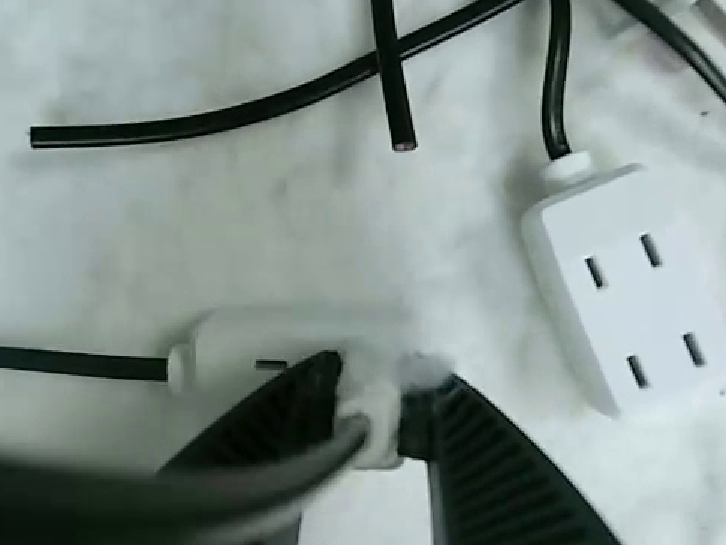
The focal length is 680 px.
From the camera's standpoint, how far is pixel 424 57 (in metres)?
0.139

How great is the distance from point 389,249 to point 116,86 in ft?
0.219

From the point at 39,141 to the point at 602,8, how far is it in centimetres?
11.7

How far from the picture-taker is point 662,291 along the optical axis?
124mm

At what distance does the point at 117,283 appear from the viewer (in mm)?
147

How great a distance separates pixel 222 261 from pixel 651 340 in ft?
0.285

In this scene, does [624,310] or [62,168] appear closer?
[624,310]

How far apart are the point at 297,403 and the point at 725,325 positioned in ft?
0.260

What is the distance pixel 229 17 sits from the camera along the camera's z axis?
14.2 centimetres

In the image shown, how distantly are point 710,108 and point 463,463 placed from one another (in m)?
0.086

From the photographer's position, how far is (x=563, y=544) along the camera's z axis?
86mm

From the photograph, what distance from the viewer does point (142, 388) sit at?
148 mm

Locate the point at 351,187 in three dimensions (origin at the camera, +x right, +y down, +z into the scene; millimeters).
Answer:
(-2, -18, 141)

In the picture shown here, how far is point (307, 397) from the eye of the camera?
11.8 cm

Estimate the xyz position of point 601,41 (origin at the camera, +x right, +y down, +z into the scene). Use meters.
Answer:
(0.047, -0.046, 0.135)

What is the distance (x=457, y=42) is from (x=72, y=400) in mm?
111

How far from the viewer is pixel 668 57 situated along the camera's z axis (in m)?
0.134

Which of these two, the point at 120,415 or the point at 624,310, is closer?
the point at 624,310

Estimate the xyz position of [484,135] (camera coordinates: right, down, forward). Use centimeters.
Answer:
(2.5, -2.8, 13.8)

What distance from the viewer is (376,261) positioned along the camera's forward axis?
14.1 cm
